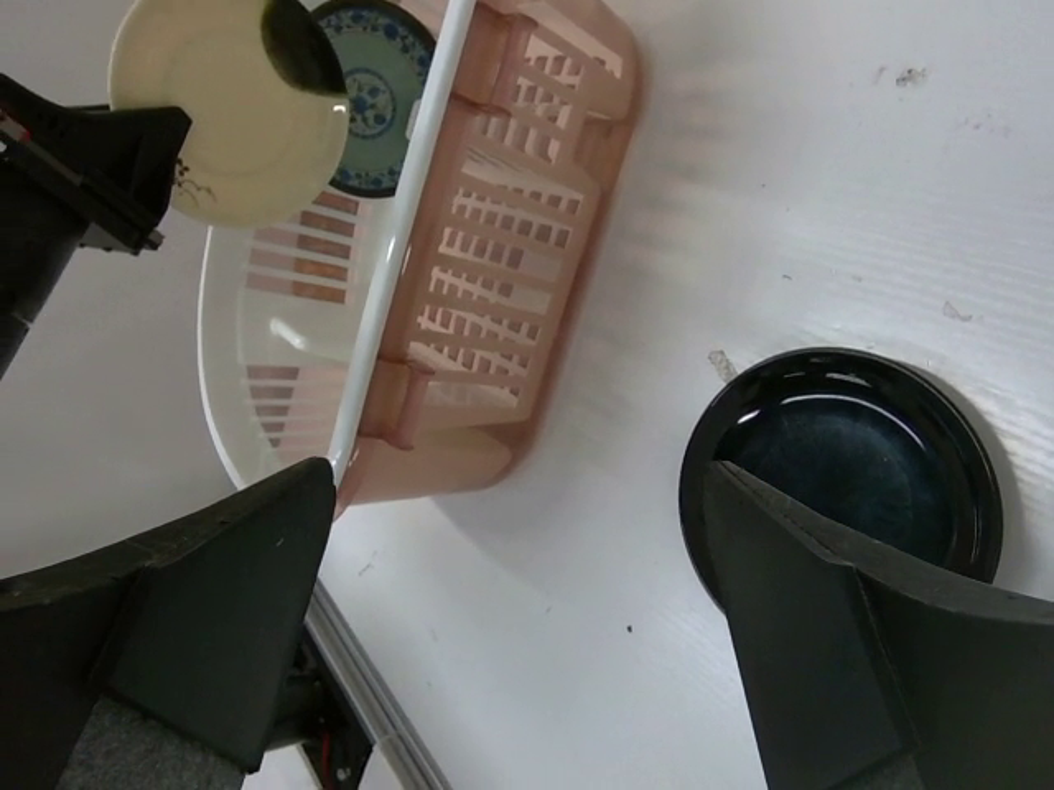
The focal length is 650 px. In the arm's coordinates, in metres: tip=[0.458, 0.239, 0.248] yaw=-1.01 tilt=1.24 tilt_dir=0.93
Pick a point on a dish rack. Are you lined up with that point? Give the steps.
Dish rack: pixel (382, 336)
Going straight down, the gripper lands at: (870, 501)
Offset right in the picture ≈ -0.176 m
Offset up in the picture ≈ 0.085 m
Picture right, in the arm's axes = (cos(yaw), sin(yaw)) = (cos(-1.01), sin(-1.01)) = (0.532, -0.847)
Picture up, in the arm's axes = (-sin(yaw), cos(yaw)) = (0.847, 0.532)
Move = offset right × picture right + offset up × picture up = -0.176 × (0.532, -0.847) + 0.085 × (0.847, 0.532) = (-0.022, 0.194) m
New position = tip + move = (0.458, 0.239) + (-0.022, 0.194) = (0.436, 0.433) m
Distance to move = √((-0.022)² + 0.194²) = 0.195 m
Lined up (within 0.02 m)? 0.195 ≥ 0.02, so no
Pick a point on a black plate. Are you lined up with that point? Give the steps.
Black plate: pixel (844, 428)
Going straight down, the gripper lands at: (870, 501)
Offset right in the picture ≈ -0.008 m
Offset up in the picture ≈ 0.034 m
Picture right, in the arm's axes = (cos(yaw), sin(yaw)) = (cos(-1.01), sin(-1.01)) = (0.532, -0.847)
Picture up, in the arm's axes = (-sin(yaw), cos(yaw)) = (0.847, 0.532)
Move = offset right × picture right + offset up × picture up = -0.008 × (0.532, -0.847) + 0.034 × (0.847, 0.532) = (0.025, 0.025) m
New position = tip + move = (0.458, 0.239) + (0.025, 0.025) = (0.483, 0.264) m
Distance to move = √(0.025² + 0.025²) = 0.035 m
Lined up (within 0.02 m)? 0.035 ≥ 0.02, so no
